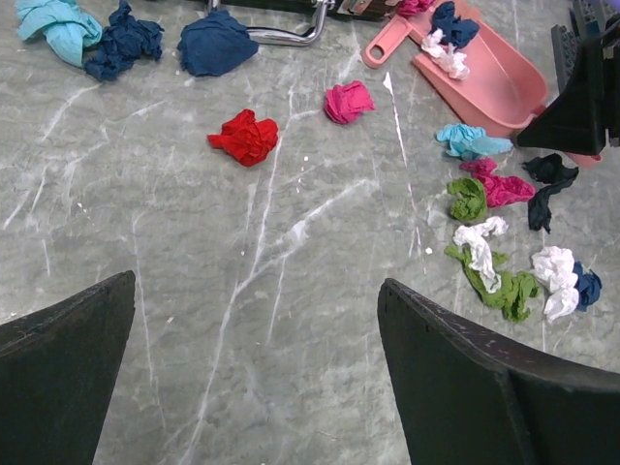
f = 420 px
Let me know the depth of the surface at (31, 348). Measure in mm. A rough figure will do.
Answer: About 81 millimetres.
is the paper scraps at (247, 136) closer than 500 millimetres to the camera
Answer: Yep.
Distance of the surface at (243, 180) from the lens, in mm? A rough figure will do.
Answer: About 288 millimetres.
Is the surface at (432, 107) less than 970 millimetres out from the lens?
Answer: Yep.
